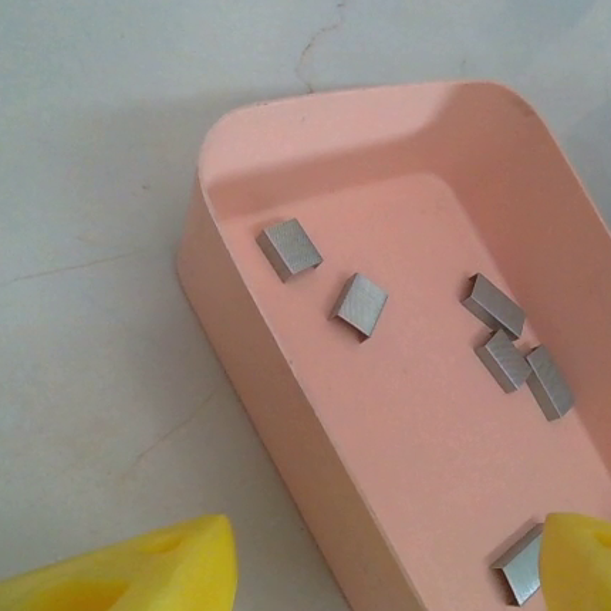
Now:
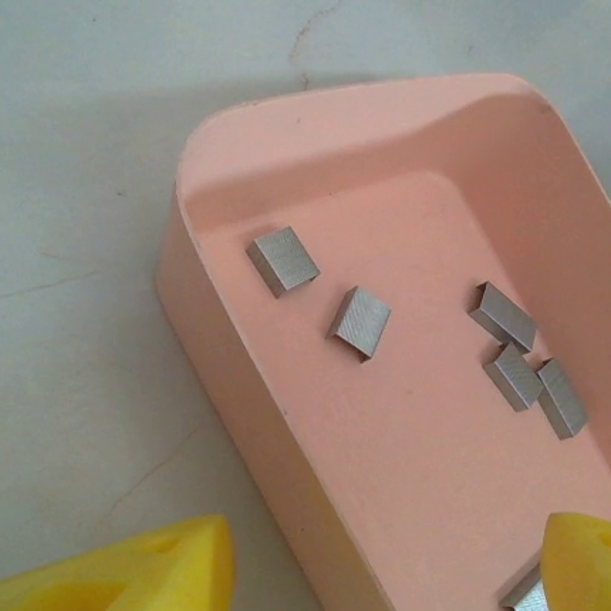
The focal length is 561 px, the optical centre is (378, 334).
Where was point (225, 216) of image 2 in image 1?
[237, 208]
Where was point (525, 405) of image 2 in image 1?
[514, 387]
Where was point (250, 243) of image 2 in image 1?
[260, 232]
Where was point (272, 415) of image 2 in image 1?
[279, 369]
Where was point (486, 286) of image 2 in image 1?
[477, 277]
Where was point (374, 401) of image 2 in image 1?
[372, 377]
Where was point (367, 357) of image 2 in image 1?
[366, 337]
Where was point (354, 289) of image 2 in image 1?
[354, 275]
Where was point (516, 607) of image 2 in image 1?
[505, 568]
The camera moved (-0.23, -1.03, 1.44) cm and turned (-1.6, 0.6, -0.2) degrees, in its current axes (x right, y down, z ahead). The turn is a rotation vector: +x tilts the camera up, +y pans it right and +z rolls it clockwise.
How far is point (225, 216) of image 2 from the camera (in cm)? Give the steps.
Same point in image 1: (237, 208)
Lens distortion: small
With the camera's turn undone = (237, 208) rotated by (1.6, -0.6, 0.2) degrees = (230, 191)
Parallax in y = 191 - 216 = -25 px
Pixels from centre = 191 - 334 = -143 px
Depth = (focal length × move down - pixels from centre × move ahead) / parallax = (561 × (-1.03) - (-143) × 1.44) / (-25) = (-577.83 - (-205.92)) / (-25) = -371.91 / (-25) = 14.9 cm
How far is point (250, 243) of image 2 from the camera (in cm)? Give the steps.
Same point in image 1: (260, 232)
Lens distortion: small
With the camera's turn undone = (260, 232) rotated by (1.6, -0.6, 0.2) degrees = (254, 215)
Parallax in y = 215 - 243 = -28 px
Pixels from centre = 215 - 334 = -119 px
Depth = (focal length × move down - pixels from centre × move ahead) / parallax = (561 × (-1.03) - (-119) × 1.44) / (-28) = (-577.83 - (-171.36)) / (-28) = -406.47 / (-28) = 14.5 cm
